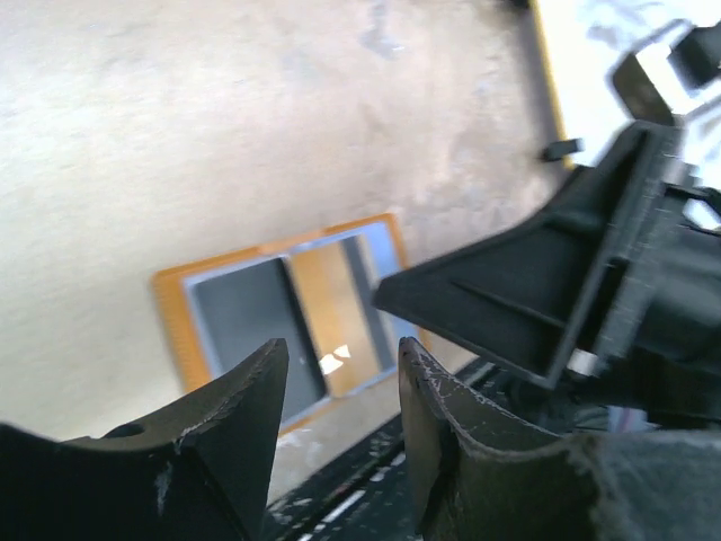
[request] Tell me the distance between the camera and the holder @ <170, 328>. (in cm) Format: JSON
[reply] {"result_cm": 21.0}
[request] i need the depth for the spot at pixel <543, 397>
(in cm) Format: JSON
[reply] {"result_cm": 37.2}
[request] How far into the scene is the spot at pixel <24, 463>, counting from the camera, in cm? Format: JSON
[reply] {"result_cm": 3.7}
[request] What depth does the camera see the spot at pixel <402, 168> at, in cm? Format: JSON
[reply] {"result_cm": 31.5}
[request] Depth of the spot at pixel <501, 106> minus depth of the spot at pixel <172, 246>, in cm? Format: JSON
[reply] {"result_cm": 17.6}
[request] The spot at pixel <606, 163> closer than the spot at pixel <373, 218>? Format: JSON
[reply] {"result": true}
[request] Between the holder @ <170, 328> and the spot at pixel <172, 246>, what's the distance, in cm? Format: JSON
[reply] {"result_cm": 4.1}
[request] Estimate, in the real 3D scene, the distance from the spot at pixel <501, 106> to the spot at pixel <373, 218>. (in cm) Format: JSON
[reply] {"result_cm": 19.2}
